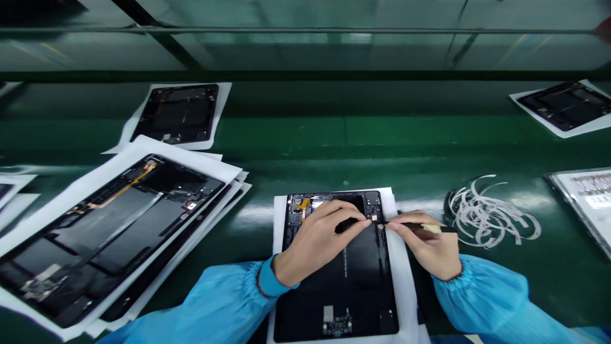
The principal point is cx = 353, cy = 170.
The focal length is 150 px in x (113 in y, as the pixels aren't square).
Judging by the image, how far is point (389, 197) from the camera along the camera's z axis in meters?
0.26

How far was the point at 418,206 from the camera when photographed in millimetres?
275

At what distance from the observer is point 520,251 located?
243 millimetres

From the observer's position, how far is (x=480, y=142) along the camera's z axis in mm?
341

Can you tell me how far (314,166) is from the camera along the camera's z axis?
0.990 feet

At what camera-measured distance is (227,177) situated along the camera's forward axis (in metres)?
0.24

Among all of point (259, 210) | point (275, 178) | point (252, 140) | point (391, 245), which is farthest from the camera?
point (252, 140)

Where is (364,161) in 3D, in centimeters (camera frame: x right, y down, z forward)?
(2.3, -2.5, 30.6)

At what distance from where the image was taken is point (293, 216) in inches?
9.55

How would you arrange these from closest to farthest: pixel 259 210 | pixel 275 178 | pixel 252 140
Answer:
pixel 259 210 → pixel 275 178 → pixel 252 140

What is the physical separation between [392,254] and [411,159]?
8.87 inches

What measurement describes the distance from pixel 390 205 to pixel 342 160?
0.15 m

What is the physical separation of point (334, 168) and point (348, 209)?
12.3 cm

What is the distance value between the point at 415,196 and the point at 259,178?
0.31 m

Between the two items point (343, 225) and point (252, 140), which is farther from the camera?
point (252, 140)

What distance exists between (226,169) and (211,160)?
41 millimetres

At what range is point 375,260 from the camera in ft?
0.72

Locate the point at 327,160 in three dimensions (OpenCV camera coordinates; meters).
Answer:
(-0.053, -0.027, 0.306)

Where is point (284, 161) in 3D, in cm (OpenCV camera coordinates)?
(-14.1, -2.5, 30.7)

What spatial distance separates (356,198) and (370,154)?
13.0 cm

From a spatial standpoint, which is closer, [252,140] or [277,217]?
[277,217]

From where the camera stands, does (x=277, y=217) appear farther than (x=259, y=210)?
No

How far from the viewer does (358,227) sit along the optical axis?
21.3 cm
